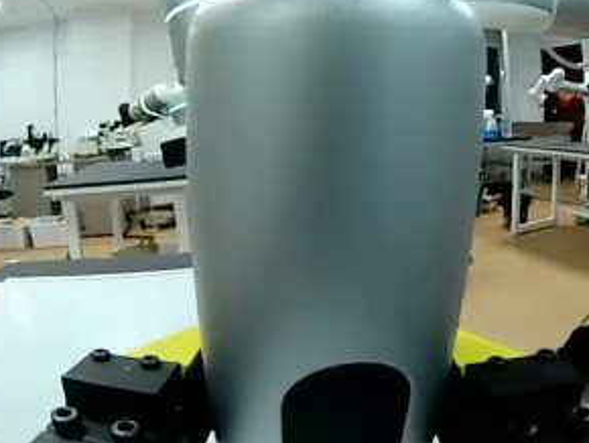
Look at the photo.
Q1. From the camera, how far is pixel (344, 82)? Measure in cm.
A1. Around 6.1 centimetres.

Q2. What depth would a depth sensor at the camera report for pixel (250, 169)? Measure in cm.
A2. I'd estimate 6.8 centimetres.

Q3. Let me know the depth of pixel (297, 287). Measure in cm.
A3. Its depth is about 7.1 centimetres.

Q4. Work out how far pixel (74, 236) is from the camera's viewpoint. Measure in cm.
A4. 171.0 centimetres, roughly.

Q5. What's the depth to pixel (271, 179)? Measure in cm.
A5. Estimated at 6.7 centimetres.

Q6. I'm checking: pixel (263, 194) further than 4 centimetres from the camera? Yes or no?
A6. Yes

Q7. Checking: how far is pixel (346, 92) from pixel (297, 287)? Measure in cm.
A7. That's roughly 3.2 centimetres.

